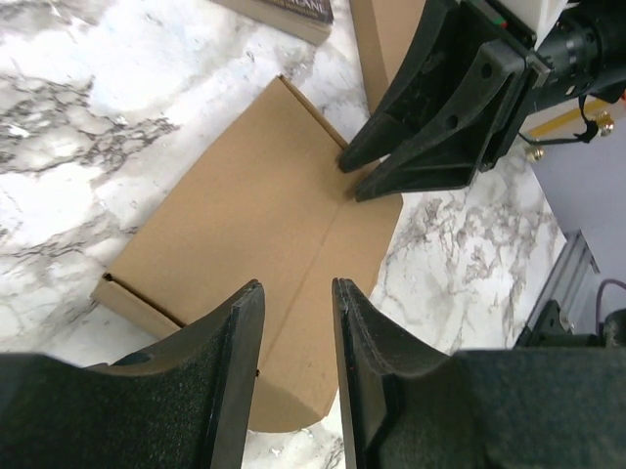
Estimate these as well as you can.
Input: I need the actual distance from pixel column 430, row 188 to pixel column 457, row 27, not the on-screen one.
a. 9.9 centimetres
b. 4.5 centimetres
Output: a.
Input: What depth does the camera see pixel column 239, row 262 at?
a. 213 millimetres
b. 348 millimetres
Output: a.
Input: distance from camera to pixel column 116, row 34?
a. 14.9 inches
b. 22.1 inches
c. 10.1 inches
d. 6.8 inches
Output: c.
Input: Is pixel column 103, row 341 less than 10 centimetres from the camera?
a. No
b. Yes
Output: a.
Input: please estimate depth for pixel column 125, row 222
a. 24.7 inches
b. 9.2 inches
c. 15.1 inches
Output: b.
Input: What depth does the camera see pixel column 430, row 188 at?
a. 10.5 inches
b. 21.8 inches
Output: a.
